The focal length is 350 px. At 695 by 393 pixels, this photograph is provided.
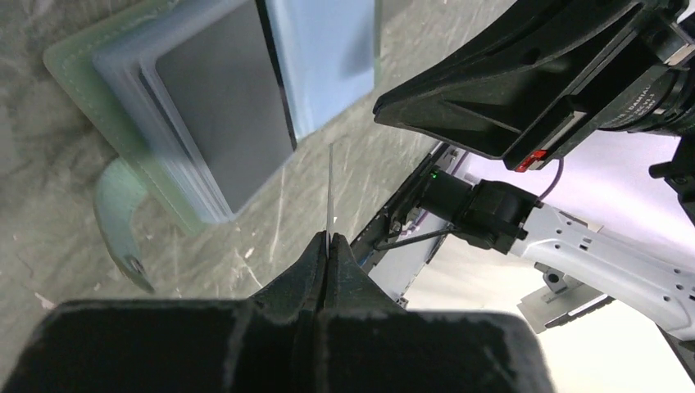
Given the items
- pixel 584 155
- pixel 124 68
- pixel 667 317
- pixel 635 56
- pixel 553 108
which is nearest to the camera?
pixel 124 68

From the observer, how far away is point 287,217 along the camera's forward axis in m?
0.258

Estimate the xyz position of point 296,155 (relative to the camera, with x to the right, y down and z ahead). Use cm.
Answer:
(-3.3, -2.9, 23.2)

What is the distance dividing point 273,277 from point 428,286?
1.524m

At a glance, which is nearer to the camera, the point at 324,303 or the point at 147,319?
the point at 147,319

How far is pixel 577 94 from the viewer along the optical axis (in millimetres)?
171

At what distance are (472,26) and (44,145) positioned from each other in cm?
40.9

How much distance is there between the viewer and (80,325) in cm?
3.3

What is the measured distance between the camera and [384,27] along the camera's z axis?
0.806ft

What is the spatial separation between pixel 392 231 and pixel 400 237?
9.0 centimetres

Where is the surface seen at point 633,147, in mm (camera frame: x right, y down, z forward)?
(471, -84, 575)

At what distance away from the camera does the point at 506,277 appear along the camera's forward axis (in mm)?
1320

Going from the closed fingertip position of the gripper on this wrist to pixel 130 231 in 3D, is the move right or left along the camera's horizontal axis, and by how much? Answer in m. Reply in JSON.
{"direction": "left", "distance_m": 0.083}

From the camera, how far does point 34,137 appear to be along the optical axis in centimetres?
11.0

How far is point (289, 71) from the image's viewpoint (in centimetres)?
16.8

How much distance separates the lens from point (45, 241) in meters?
0.127

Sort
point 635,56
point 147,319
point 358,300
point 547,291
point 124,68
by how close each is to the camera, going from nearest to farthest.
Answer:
1. point 147,319
2. point 358,300
3. point 124,68
4. point 635,56
5. point 547,291

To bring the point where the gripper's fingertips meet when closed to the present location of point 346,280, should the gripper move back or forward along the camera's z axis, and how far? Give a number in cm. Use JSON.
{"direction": "back", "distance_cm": 5.6}

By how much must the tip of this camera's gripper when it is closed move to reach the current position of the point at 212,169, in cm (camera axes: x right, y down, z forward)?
(-5.2, -3.0, 0.3)

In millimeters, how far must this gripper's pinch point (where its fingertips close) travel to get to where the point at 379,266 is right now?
418

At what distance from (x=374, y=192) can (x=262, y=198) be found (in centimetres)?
18.5

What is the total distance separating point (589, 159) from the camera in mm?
631

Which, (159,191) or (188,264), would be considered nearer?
(159,191)

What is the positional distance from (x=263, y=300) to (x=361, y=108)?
0.722 ft

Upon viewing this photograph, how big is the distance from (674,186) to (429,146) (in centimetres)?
28.6

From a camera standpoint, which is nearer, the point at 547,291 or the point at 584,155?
the point at 584,155

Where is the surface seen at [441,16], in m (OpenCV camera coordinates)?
(0.085, -0.163, 0.315)
